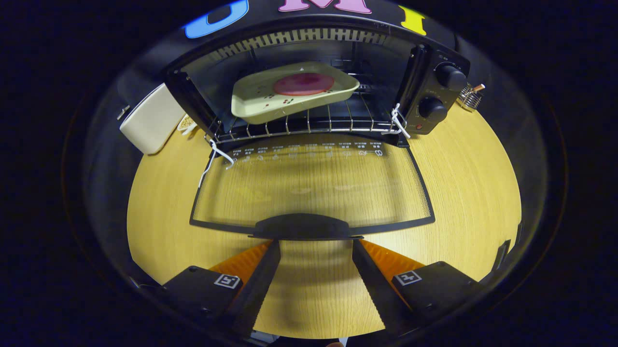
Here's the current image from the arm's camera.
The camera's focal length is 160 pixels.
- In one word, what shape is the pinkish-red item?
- Round
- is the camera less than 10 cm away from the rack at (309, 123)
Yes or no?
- No.
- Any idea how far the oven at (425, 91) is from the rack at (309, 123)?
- Roughly 14.9 cm.
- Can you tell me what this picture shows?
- A fisheye view from a gripper shows an open toaster oven with a pale tray and a pinkish-red round item inside.
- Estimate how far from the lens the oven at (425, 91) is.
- I'd say 11.9 cm.
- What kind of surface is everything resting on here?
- A light wood-grain tabletop
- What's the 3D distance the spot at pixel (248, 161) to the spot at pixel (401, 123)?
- My estimate is 22.3 cm.
